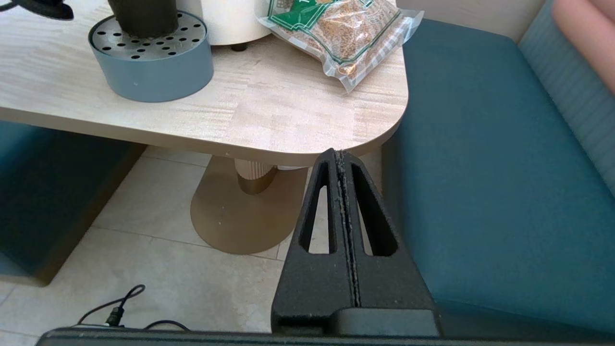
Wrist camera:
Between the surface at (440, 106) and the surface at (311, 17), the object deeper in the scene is the surface at (440, 106).
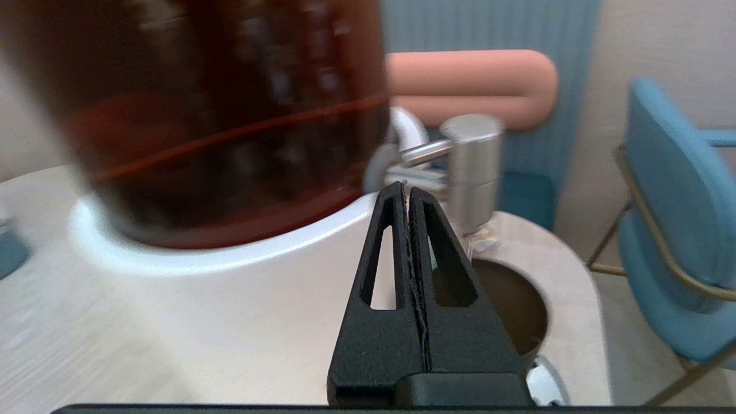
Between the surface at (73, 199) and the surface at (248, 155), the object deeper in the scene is the surface at (73, 199).
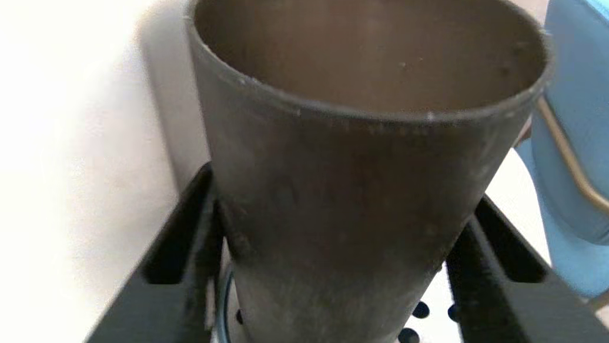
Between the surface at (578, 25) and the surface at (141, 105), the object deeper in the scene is the surface at (578, 25).
